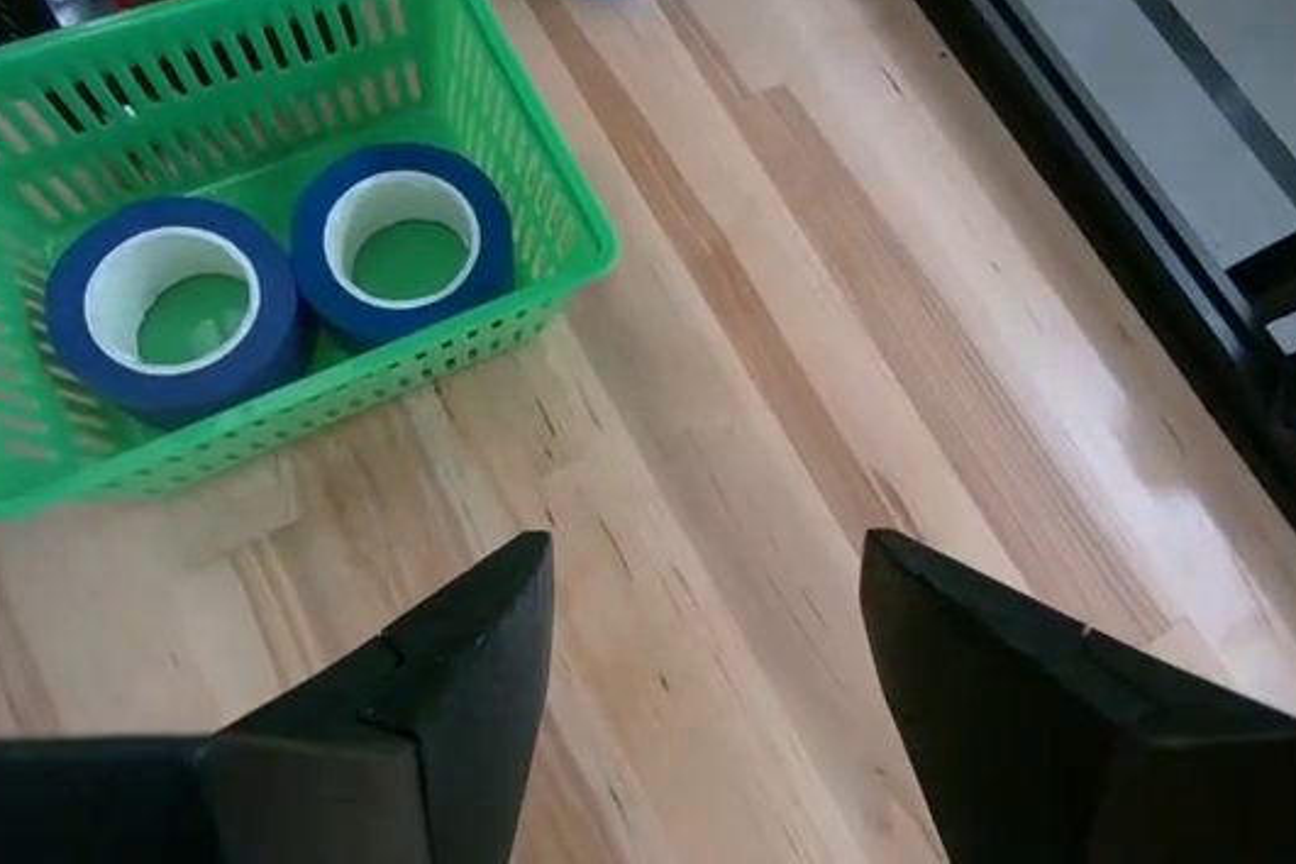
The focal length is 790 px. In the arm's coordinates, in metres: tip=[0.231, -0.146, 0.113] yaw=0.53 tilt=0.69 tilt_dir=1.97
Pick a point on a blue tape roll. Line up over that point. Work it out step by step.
Blue tape roll: at (172, 240)
Spot straight below the gripper: (634, 630)
Gap right in the picture ≈ -0.131 m
Gap up in the picture ≈ 0.100 m
Picture right, in the arm's axes = (cos(yaw), sin(yaw)) = (cos(0.53), sin(0.53)) = (0.863, 0.506)
Picture up, in the arm's axes = (-sin(yaw), cos(yaw)) = (-0.506, 0.863)
Move = gap right · picture right + gap up · picture up = -0.131 · (0.863, 0.506) + 0.100 · (-0.506, 0.863) = (-0.164, 0.020) m
Target = tip + move = (0.231, -0.146) + (-0.164, 0.020) = (0.067, -0.126) m
Distance to move = √((-0.164)² + 0.020²) = 0.165 m
Already lined up (within 0.02 m)? 0.165 ≥ 0.02, so no
